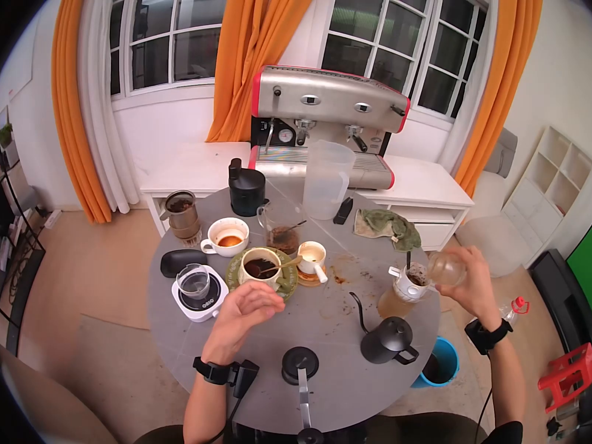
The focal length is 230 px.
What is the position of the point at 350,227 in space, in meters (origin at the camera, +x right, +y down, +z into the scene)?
(0.164, 0.018, 0.679)

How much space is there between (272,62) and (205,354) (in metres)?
1.228

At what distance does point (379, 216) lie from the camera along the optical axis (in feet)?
2.233

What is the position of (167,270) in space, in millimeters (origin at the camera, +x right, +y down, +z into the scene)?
(-314, 116, 482)

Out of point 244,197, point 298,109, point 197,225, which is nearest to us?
point 197,225

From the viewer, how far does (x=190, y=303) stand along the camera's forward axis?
0.421 m

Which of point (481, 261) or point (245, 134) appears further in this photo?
point (245, 134)

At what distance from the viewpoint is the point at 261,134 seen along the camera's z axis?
918 millimetres

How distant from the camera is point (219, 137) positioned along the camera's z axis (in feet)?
3.899

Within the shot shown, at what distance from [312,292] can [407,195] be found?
80.9 cm

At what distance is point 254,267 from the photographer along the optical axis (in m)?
0.512

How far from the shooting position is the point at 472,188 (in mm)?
1444

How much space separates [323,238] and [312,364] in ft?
1.289

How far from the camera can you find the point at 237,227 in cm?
58.3

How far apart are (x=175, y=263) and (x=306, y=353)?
37.6 cm

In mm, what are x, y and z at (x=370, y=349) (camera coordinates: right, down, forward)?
(143, 252, 382)

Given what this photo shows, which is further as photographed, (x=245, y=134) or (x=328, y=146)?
(x=245, y=134)

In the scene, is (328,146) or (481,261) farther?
(328,146)

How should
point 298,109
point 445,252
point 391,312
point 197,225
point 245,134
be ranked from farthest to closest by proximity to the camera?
point 245,134, point 298,109, point 197,225, point 391,312, point 445,252

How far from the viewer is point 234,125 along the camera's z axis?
3.812 ft

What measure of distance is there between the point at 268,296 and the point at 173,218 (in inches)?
12.25

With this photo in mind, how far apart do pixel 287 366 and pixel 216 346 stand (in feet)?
0.357

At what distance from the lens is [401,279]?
39.8 cm
